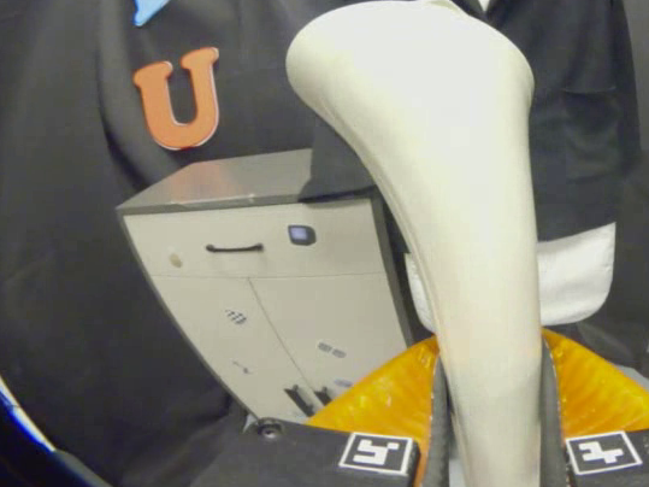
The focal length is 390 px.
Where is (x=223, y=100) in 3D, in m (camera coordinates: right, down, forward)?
(-0.312, -0.409, 0.981)

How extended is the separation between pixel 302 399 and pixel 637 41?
1.411 m

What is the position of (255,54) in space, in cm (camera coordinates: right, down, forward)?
(-23.0, -52.9, 90.7)

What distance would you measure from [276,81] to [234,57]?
0.153 meters

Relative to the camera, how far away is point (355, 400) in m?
0.104

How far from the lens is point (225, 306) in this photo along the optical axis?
2.449 ft

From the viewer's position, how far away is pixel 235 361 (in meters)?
0.850

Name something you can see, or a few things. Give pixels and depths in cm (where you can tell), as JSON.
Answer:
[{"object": "white dress form", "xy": [579, 276], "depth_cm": 52.5}, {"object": "grey cabinet", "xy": [260, 259], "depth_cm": 66.8}, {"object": "black jacket", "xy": [579, 56], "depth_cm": 38.9}, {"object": "garment steamer", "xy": [440, 223]}]

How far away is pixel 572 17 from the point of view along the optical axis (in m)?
0.365

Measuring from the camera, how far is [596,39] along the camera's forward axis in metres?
0.370

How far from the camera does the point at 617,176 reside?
1.501ft

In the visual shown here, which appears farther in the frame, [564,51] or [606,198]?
[606,198]

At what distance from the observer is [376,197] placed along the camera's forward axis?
0.567 metres

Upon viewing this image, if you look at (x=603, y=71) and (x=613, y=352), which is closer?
(x=603, y=71)

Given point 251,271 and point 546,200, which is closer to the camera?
point 546,200

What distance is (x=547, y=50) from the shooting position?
40.0cm

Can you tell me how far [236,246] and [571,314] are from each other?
59.2 centimetres

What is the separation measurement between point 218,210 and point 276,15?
0.623 metres
